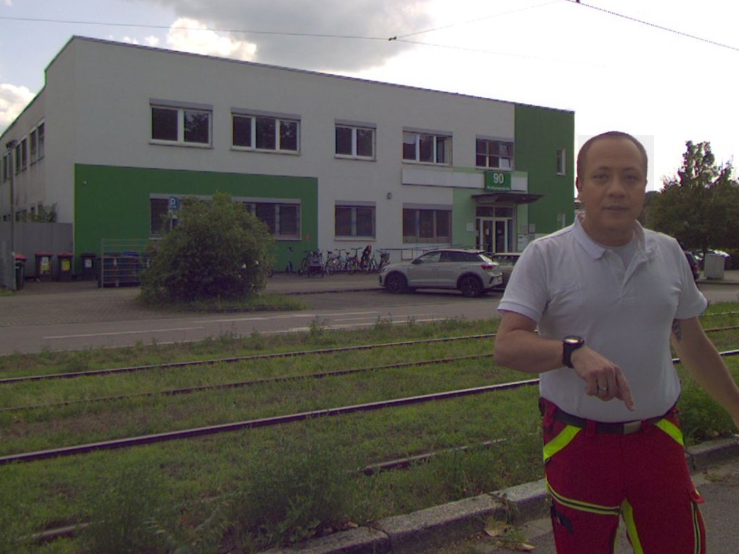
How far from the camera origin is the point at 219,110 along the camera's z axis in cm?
2992

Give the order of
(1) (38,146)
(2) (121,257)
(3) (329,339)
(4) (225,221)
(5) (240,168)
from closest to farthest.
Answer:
(3) (329,339), (4) (225,221), (2) (121,257), (5) (240,168), (1) (38,146)

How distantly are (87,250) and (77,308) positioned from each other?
10.7 metres

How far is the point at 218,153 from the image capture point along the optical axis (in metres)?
29.9

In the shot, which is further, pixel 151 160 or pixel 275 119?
pixel 275 119

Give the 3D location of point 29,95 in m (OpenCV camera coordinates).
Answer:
(-17.22, -8.83, 34.10)

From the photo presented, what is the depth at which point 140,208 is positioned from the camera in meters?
28.1

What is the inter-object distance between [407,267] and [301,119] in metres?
11.6

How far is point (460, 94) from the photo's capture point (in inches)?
1490

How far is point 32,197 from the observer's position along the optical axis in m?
34.2

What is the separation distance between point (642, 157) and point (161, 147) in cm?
2877

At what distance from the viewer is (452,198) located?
124 feet

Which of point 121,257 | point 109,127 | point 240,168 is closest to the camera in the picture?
point 121,257

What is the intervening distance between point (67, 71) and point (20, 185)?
521 inches

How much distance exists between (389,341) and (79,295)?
12867mm

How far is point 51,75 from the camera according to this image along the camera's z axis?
96.0ft

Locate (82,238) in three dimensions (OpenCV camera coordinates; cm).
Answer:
(-1130, -144, 2690)

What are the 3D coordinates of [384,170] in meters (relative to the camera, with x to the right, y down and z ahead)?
(0.77, -5.22, 35.10)

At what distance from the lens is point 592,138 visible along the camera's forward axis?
1927 millimetres

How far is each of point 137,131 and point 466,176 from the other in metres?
18.0

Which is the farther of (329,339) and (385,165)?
(385,165)

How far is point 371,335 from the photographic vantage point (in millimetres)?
10586

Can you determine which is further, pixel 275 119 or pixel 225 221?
pixel 275 119
